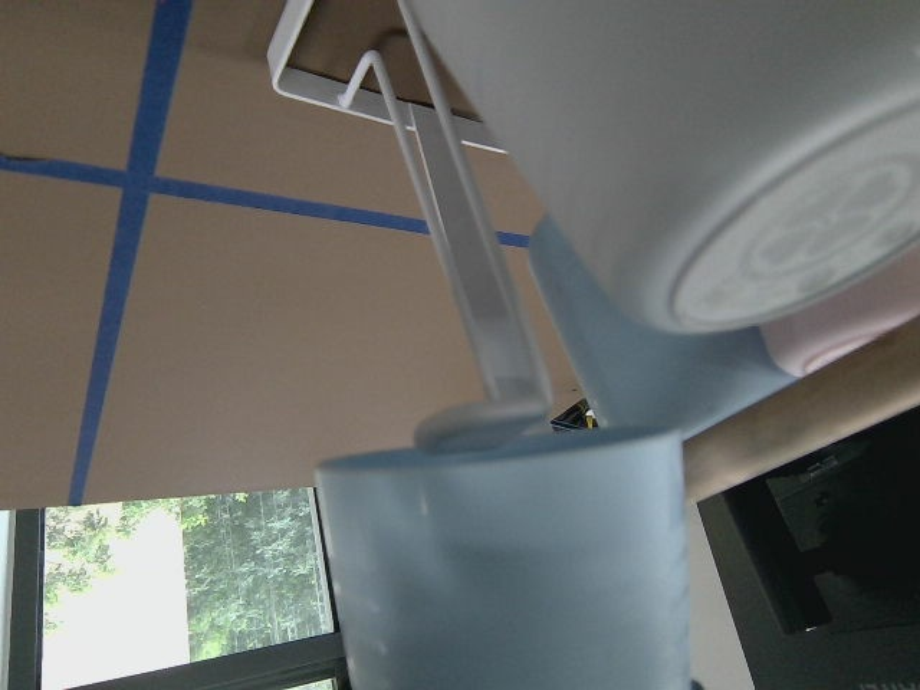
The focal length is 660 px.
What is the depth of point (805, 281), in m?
0.098
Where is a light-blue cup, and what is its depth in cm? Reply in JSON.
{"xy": [522, 564], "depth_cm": 9.0}
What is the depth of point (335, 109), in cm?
25.1
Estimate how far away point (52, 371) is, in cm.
36.1
